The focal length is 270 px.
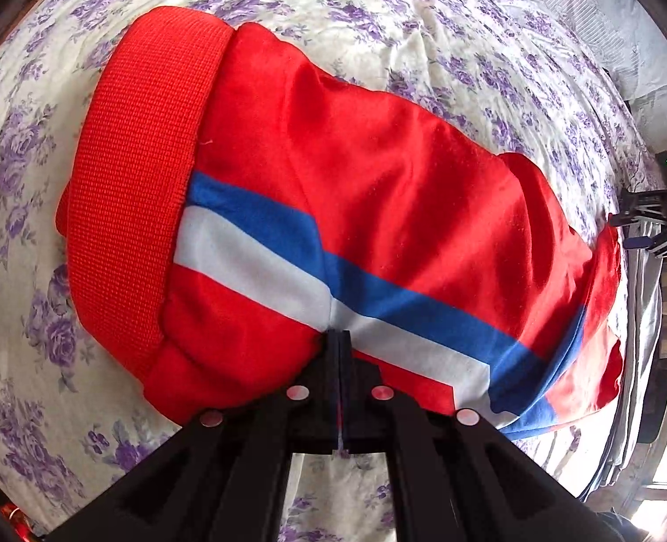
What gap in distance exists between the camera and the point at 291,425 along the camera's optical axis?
0.065 meters

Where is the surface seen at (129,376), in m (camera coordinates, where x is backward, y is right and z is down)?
(-0.074, -0.075, 0.039)

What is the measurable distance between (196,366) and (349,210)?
8.0 centimetres

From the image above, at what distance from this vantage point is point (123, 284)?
63 millimetres

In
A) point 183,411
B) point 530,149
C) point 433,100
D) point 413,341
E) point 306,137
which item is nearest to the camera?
point 183,411

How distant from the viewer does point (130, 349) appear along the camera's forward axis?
69 millimetres

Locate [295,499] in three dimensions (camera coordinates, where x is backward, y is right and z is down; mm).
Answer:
(-95, -19, 110)

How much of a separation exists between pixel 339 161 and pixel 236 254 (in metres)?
0.053

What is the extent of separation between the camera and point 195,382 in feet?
0.248

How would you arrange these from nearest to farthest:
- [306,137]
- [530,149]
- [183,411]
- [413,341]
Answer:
[183,411] → [306,137] → [413,341] → [530,149]

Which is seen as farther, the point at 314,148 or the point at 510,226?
the point at 510,226

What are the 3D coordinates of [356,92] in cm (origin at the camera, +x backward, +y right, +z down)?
(-9.6, 1.0, -7.5)

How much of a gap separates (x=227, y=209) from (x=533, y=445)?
0.274 m

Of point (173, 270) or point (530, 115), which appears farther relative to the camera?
point (530, 115)

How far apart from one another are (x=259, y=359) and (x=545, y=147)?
323 mm

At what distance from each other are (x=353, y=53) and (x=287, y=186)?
0.117m

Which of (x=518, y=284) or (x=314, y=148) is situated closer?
(x=314, y=148)

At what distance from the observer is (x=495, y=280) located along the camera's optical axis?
0.130 m

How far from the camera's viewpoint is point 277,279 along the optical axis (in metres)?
0.089

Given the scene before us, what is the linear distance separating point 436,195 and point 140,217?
118mm

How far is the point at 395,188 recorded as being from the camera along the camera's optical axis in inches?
4.27

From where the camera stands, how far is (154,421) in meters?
0.074

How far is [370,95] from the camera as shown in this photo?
0.324ft
